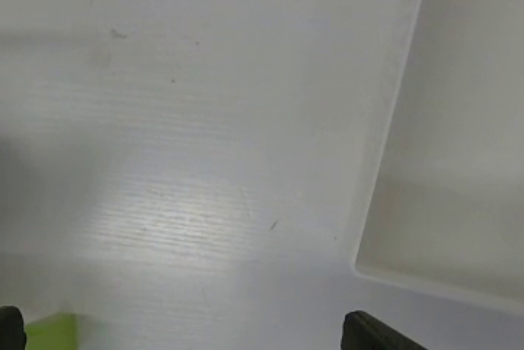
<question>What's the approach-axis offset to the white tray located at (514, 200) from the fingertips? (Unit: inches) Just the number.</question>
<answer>5.6</answer>
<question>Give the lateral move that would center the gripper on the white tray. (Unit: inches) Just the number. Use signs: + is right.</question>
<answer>+6.9</answer>
